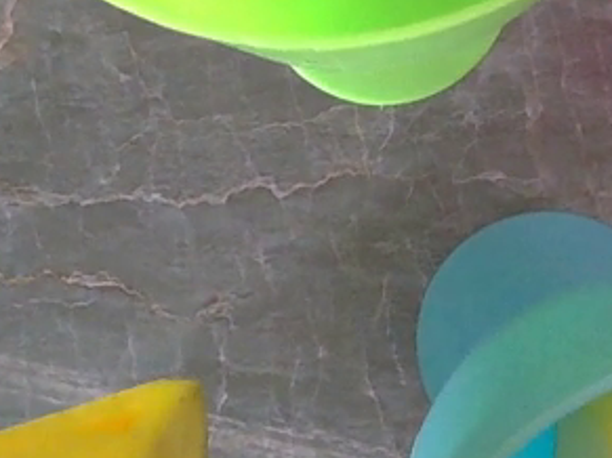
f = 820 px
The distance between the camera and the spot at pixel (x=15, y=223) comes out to 10 inches.
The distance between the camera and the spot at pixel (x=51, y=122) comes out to 10 inches.
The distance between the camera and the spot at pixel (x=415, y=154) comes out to 9 inches.
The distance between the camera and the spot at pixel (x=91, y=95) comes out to 10 inches.
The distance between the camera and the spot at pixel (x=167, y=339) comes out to 10 inches.
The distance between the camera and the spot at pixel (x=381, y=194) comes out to 9 inches.
